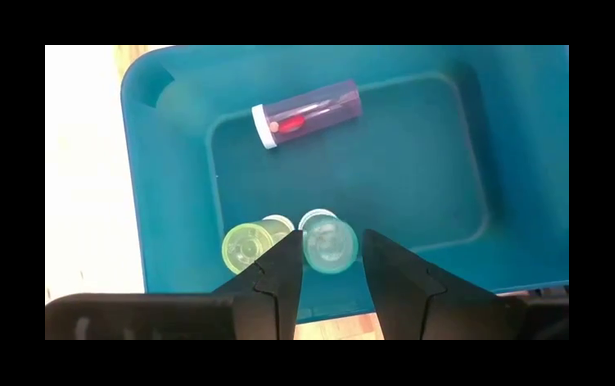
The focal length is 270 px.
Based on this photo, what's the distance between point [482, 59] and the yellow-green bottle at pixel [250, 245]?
I get 15.6 cm.
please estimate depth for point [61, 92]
Roughly 19.5 cm.
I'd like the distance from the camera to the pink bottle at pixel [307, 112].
I'd say 16.0 cm.
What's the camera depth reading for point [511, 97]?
Somewhere near 13.2 cm.
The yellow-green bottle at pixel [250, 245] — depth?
Looks like 11.2 cm.
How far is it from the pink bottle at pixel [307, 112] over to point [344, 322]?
The distance is about 13.2 cm.
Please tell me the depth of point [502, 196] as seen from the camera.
Around 15.1 cm.
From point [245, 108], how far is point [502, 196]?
Around 16.6 cm.
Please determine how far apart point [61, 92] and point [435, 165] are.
The distance is about 26.9 cm.
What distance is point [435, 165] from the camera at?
Point [435, 165] sits about 16.7 cm away.
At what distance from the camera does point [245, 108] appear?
Estimated at 17.6 cm.
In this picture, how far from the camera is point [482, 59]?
Looks like 14.3 cm.
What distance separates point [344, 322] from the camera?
Estimated at 16.7 cm.
